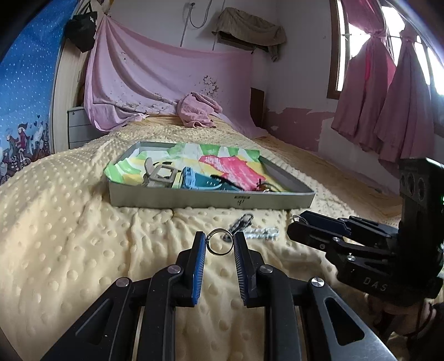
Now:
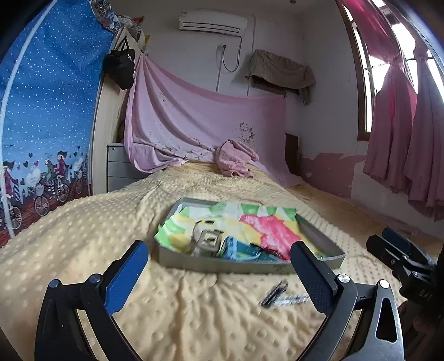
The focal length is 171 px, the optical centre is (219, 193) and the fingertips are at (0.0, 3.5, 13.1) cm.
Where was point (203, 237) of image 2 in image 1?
[157, 171]
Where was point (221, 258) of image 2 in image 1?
[177, 188]
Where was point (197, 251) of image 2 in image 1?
[151, 184]
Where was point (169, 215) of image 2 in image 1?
[123, 156]
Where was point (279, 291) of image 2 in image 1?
[243, 224]
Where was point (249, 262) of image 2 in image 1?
[209, 191]
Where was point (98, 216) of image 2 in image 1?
[53, 168]
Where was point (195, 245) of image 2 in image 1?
[149, 179]
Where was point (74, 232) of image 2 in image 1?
[29, 187]
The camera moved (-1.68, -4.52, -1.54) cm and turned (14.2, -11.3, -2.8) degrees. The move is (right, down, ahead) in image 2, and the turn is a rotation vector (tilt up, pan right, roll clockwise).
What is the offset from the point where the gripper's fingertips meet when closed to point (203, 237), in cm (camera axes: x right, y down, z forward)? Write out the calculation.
Match in image 1: (157, 171)
Lens distortion: too large to triangulate
Estimated depth ≈ 27.2 cm
Right of the camera = (x − centre x) × depth / focal length = (203 − 219) × 27.2 / 171 = -2.5 cm
Down from the camera = (y − centre y) × depth / focal length = (237 − 193) × 27.2 / 171 = 7.0 cm
From the fingertips = (right, down, depth) − fingertips = (-2.5, 7.0, 27.2) − (0.0, 3.5, 13.1) = (-2.5, 3.5, 14.1) cm
Between the fingers? no
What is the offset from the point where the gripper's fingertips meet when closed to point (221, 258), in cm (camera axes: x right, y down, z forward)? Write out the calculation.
Match in image 1: (177, 188)
Lens distortion: too large to triangulate
Estimated depth ≈ 23.3 cm
Right of the camera ≈ 0.2 cm
Down from the camera ≈ 9.3 cm
From the fingertips = (right, down, depth) − fingertips = (0.2, 9.3, 23.3) − (0.0, 3.5, 13.1) = (0.2, 5.8, 10.2) cm
Between the fingers? no
